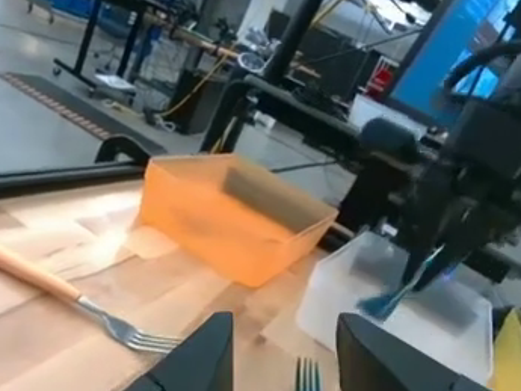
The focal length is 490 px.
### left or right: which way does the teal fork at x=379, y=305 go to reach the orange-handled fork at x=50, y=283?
Left.

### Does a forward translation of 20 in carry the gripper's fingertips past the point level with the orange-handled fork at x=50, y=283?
Yep.

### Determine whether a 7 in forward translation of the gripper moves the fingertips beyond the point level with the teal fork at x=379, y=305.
Nope.

